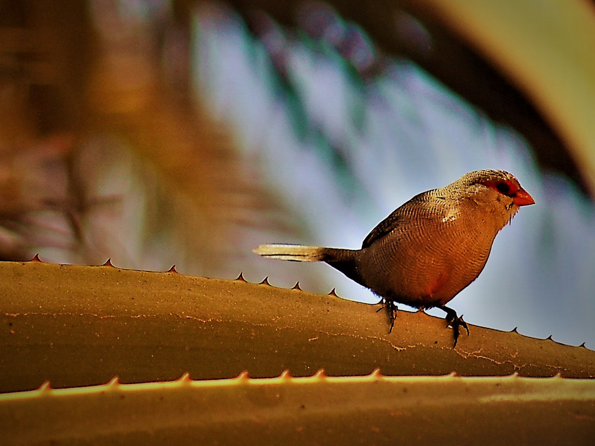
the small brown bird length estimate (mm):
97
